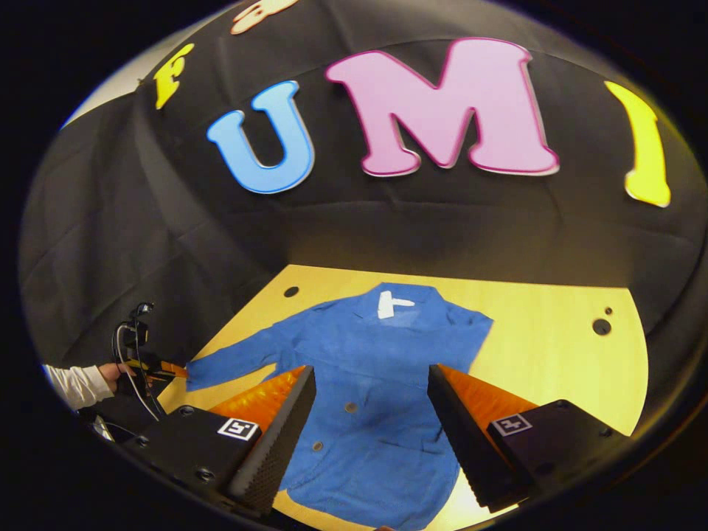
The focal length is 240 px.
How far apart are the yellow bench near (x=554, y=354) and the surface at (x=358, y=219) in real space, point to point in m?
around 0.555 m

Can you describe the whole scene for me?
A blue button-up garment is spread out on a light wooden surface, with a pair of black and orange gripper jaws reaching in from the bottom. Behind it is a black cloth backdrop decorated with big colourful letters. At the left, a hand holds another device near the end of a sleeve.

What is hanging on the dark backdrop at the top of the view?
Large, colourful cut-out letters are on the dark backdrop.

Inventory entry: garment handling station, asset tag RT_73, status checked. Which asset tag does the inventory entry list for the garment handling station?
RT_73

I'd like the distance from the camera to the yellow bench near (x=554, y=354). [m]
around 0.290 m

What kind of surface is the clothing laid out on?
It is laid out on a light yellowish wooden tabletop with a few round holes in it.

